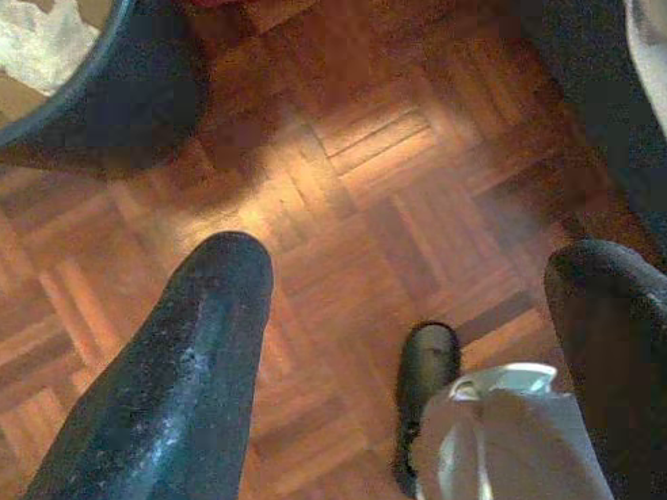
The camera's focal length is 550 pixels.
Okay, the point at (308, 342) versus the point at (598, 431): which one's closer to the camera?
Answer:
The point at (598, 431).
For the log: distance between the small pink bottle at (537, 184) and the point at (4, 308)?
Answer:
No small pink bottle in this image.
The point at (76, 213) from the wooden floor at (343, 164), distance?
Answer:
32.9 cm.
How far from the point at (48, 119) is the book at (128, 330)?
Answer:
Not in frame.
